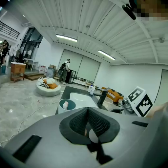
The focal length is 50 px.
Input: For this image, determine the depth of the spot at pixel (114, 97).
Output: 251.3 centimeters.
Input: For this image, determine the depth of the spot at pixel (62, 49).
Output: 350.8 centimeters.
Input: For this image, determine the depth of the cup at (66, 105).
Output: 15.2 centimeters.
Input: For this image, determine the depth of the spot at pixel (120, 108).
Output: 17.2 centimeters.
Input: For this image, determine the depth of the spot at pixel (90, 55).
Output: 400.7 centimeters.
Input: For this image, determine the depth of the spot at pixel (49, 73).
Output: 327.4 centimeters.
